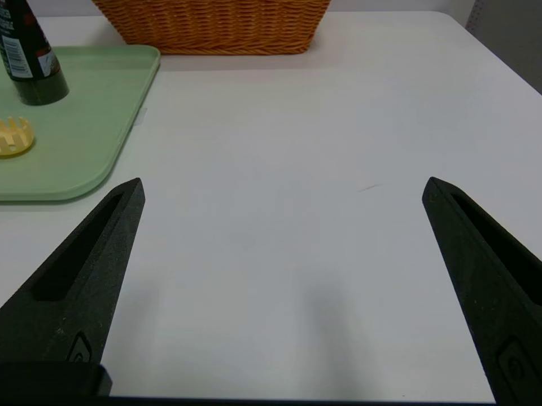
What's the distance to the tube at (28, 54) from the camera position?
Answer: I'd say 0.319 m.
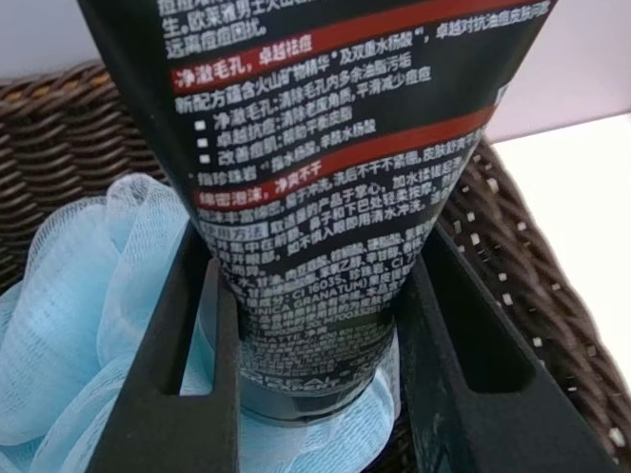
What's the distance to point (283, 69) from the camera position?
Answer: I'd say 0.062 m.
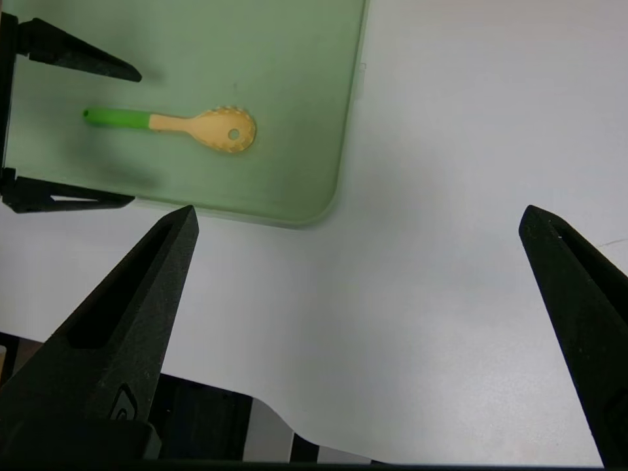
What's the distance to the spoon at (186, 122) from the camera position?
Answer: I'd say 0.367 m.
